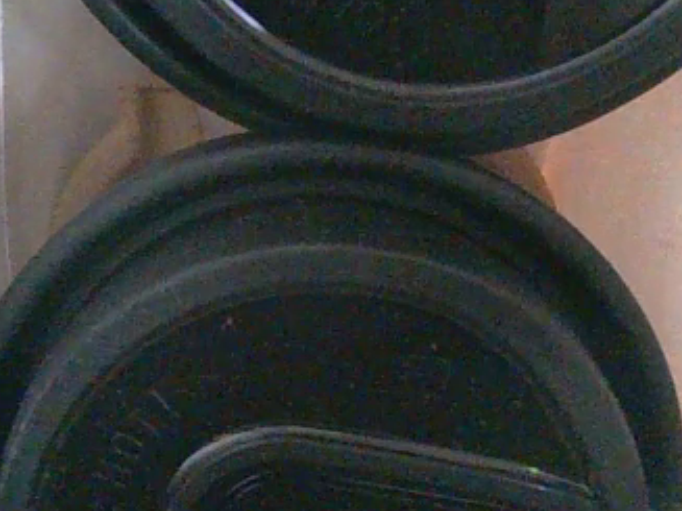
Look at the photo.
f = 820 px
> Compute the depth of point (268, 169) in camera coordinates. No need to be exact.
The depth is 9 cm.
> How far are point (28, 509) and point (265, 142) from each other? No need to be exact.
approx 5 cm
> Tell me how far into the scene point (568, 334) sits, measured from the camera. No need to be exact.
I'd estimate 8 cm.
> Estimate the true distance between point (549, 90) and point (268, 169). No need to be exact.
Best guess: 3 cm.
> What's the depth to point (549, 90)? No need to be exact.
The depth is 9 cm.
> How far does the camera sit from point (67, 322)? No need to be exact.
Point (67, 322) sits about 9 cm away.
